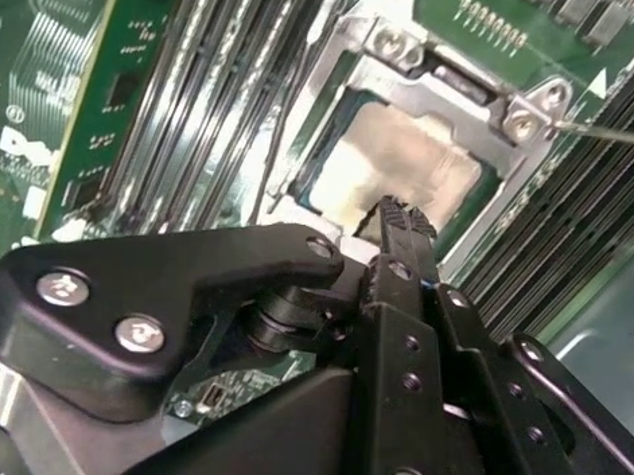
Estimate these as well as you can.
1. Going by depth from the camera, is the chip at 403,155 the nearer one relative to the surface at 2,337? True or false?
False.
2. Tell me if the surface at 212,220 is beyond 0.1m from the camera. True or false?
True.
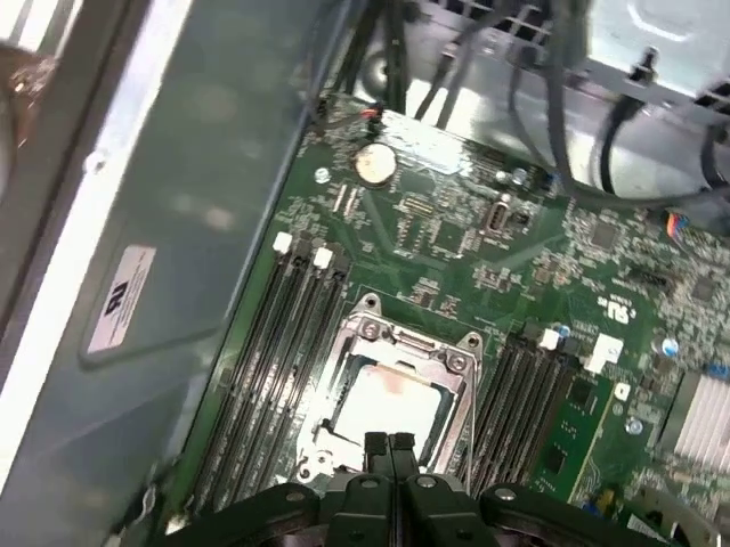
3. Going by depth from the camera, is the grey case wall at 205,171 the nearer one relative to the surface at 23,383? True or false?
False.
4. Tell me if the surface at 270,385 is beyond 0.36m from the camera. True or false?
False.
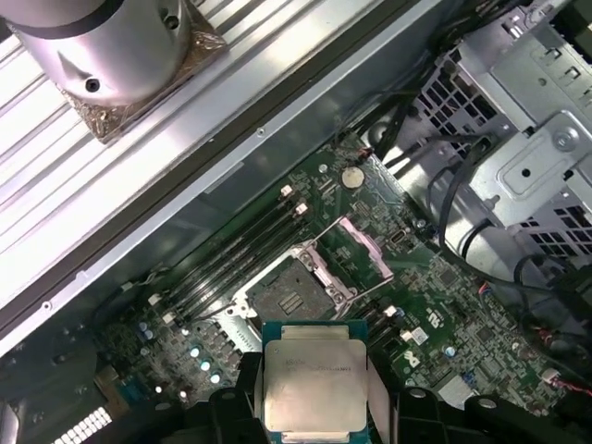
5. Going by depth from the camera, is the cpu at 315,384 the nearer one relative to the surface at 100,180? True or false?
True.
6. Tell me if the surface at 211,58 is beyond 0.21m from the camera. True or false?
True.
